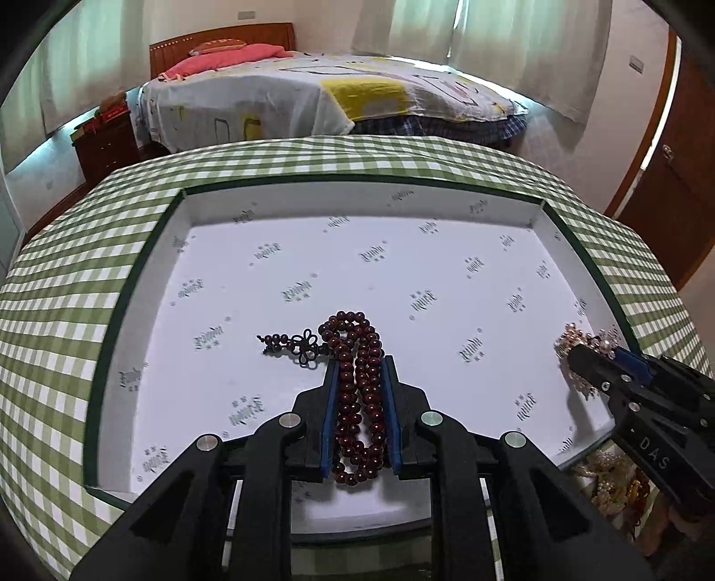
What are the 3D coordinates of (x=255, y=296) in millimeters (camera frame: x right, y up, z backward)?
(-64, 1, -157)

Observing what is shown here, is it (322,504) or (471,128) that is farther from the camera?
(471,128)

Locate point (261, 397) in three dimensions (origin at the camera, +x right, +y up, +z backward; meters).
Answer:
(-0.049, -0.048, -0.121)

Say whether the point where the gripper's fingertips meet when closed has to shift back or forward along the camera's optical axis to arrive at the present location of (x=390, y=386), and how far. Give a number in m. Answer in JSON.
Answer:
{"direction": "back", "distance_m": 0.038}

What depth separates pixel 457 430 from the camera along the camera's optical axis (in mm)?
68

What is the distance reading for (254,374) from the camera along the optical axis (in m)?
0.128

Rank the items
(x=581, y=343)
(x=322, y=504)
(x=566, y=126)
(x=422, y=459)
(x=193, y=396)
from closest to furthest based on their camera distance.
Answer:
(x=422, y=459) → (x=322, y=504) → (x=193, y=396) → (x=581, y=343) → (x=566, y=126)

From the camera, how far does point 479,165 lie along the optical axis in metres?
0.376

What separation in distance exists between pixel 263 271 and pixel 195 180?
0.179 m

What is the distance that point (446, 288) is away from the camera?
0.578 feet

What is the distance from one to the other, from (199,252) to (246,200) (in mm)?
53

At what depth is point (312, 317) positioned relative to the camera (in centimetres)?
15.2

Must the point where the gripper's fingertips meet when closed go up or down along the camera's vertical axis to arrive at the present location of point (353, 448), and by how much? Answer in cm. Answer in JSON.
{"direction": "down", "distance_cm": 2.6}

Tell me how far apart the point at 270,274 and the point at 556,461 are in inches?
8.36

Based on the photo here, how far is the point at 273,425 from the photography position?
0.231 ft

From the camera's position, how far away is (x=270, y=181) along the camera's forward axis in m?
0.184

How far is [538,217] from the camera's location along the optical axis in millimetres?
228

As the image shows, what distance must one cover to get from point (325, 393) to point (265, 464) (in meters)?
0.037

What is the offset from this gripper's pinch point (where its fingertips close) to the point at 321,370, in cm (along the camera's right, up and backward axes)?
(-2.0, -0.1, -0.4)

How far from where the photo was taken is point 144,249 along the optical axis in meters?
0.130

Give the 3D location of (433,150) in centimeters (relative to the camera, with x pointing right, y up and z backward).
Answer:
(11.3, 23.4, -37.6)

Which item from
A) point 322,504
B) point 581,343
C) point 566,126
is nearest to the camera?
point 322,504

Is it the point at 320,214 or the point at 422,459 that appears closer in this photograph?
the point at 422,459

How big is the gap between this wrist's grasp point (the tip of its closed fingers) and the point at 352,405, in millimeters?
25

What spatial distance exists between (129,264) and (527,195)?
14.23 inches

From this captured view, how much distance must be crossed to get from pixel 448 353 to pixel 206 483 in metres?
0.133

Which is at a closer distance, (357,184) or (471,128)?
(357,184)
